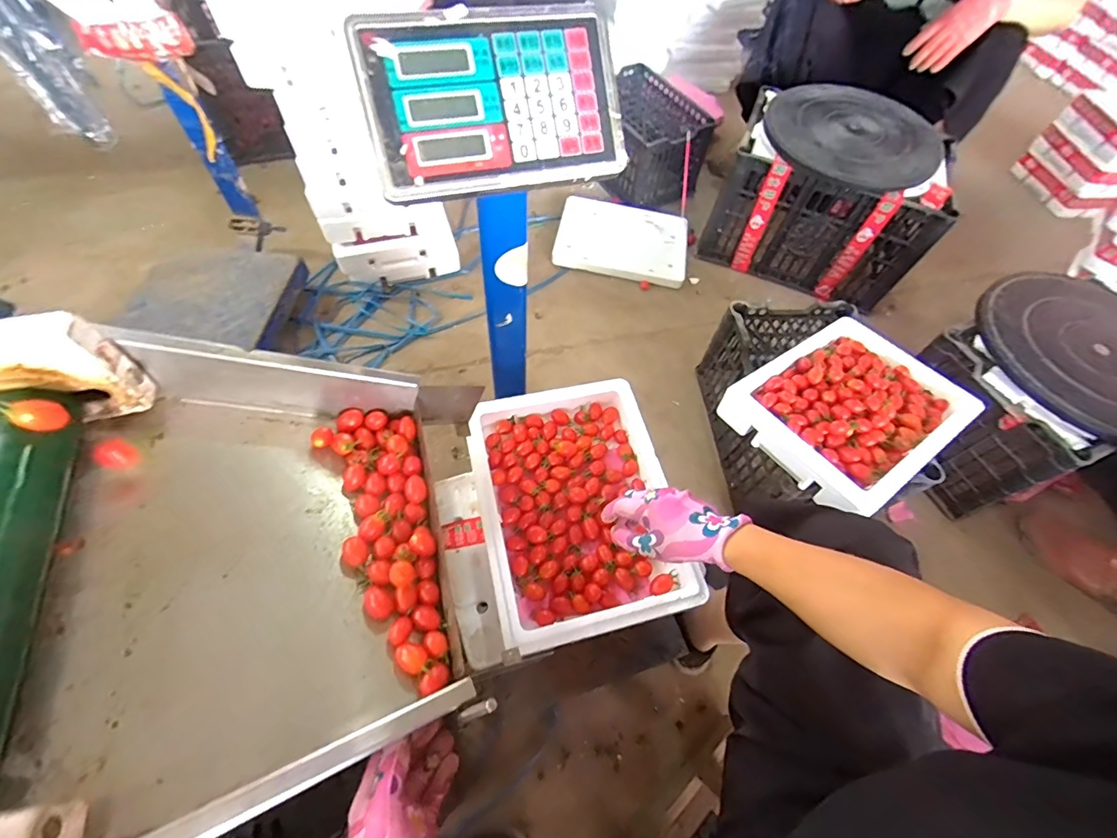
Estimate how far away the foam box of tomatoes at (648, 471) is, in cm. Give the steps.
Edge pixels: (542, 390), (612, 632)
True span ≈ 36.1 cm
Span in the image = √((612 − 542)² + (632 − 390)²) = 252 px
Focal length ≈ 470 px
Depth = focal length × true span ÷ span in the image = 470 × 36.1 ÷ 252 = 67.3 cm
